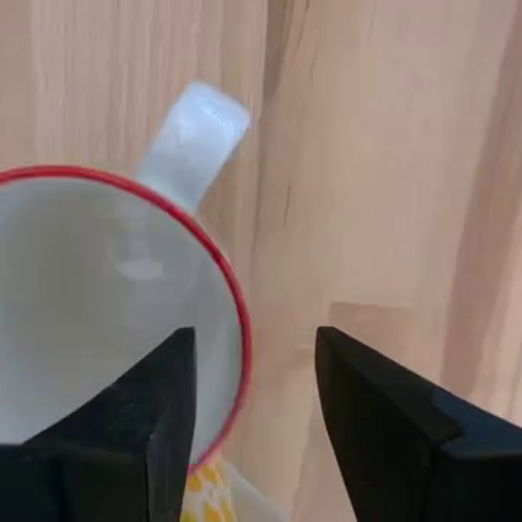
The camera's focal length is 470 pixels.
the handle at x=190, y=134 left/right of gripper:
Left.
remaining stroke from the fingertips to the handle at x=190, y=134:
1.7 centimetres.
required vertical TCP shift to the handle at x=190, y=134, wrist frame:
4.5 centimetres up.
